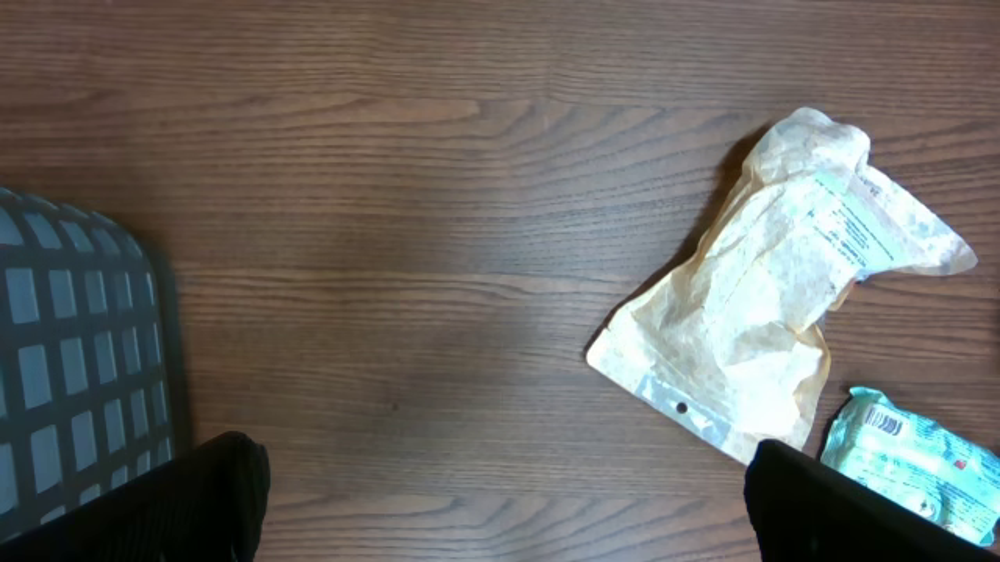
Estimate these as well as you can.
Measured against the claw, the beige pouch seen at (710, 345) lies right.
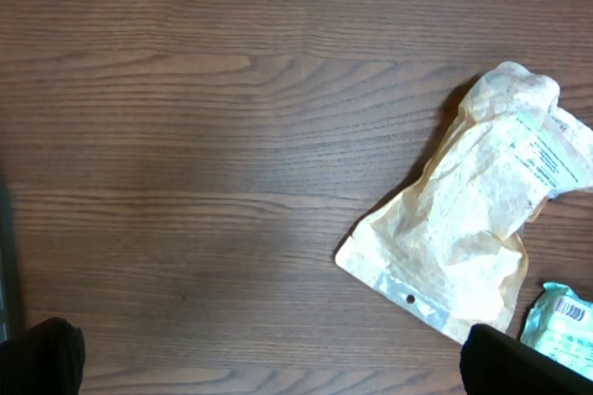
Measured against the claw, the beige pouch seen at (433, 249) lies right.
